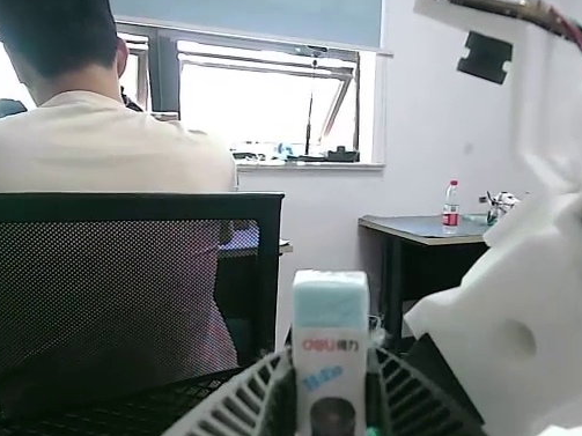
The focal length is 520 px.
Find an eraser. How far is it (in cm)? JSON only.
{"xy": [330, 326], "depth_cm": 12.5}
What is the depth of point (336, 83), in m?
2.511
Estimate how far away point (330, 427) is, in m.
0.127
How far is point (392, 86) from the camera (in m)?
2.559
